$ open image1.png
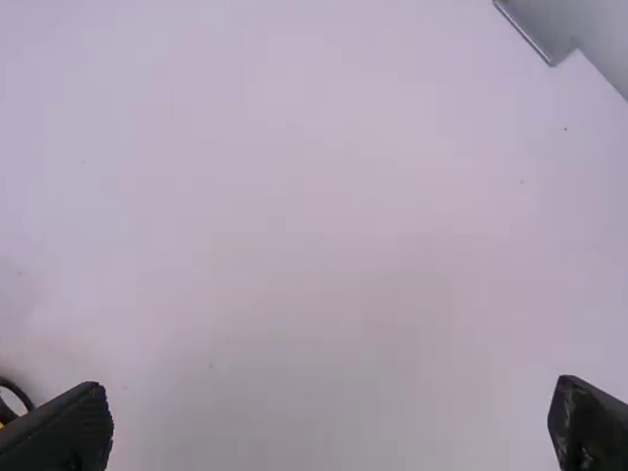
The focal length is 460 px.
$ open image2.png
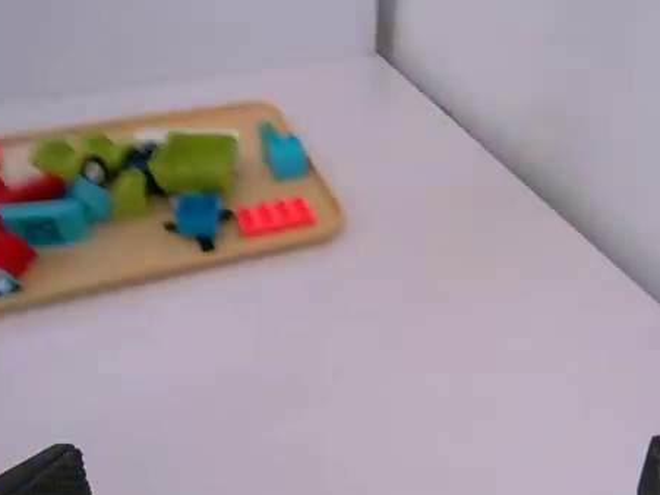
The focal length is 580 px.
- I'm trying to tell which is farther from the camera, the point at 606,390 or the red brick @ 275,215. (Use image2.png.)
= red brick @ 275,215
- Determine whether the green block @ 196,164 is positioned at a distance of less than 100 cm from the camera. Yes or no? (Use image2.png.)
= yes
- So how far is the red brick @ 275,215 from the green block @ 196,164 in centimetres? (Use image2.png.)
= 9.4
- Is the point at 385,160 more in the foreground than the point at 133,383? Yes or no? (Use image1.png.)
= no
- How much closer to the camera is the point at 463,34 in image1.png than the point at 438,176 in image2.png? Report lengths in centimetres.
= 28.9
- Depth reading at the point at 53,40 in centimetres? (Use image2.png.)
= 68.1
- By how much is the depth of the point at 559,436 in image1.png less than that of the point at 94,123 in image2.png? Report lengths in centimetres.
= 56.5
